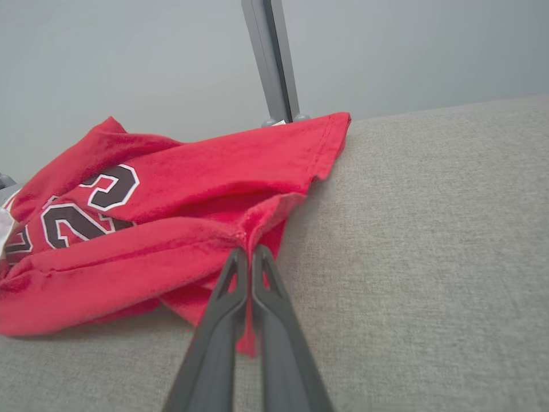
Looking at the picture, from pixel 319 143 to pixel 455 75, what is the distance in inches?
17.06

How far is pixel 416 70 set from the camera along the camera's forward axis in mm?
531

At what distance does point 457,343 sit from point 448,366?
0.039 ft

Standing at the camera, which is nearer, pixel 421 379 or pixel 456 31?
pixel 421 379

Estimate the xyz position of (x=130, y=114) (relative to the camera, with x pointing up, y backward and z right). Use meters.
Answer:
(0.218, -0.659, -0.343)

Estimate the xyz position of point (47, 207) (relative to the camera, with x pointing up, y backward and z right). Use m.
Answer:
(0.000, -0.209, -0.183)

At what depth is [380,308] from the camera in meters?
0.140

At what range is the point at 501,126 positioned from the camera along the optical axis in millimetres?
245

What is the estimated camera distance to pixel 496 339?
12.2 cm

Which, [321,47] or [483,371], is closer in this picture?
[483,371]

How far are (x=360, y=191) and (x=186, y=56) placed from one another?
50.8 centimetres

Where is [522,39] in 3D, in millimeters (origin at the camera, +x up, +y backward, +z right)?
(258, -479, 384)

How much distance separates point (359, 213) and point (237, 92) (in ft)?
1.603

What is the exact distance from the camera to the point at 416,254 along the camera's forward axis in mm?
161

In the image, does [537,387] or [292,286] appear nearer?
[537,387]

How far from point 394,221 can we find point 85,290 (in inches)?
7.56

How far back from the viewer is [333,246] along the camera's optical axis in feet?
0.574

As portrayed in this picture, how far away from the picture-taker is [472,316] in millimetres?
130

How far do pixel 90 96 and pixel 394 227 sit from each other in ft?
2.407

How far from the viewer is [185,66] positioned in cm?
57.5

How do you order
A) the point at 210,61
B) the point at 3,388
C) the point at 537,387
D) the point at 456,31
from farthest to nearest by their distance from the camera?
the point at 210,61 → the point at 456,31 → the point at 3,388 → the point at 537,387

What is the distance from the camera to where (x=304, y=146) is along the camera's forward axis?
0.230m

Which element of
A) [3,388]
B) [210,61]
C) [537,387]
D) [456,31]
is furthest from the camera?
[210,61]
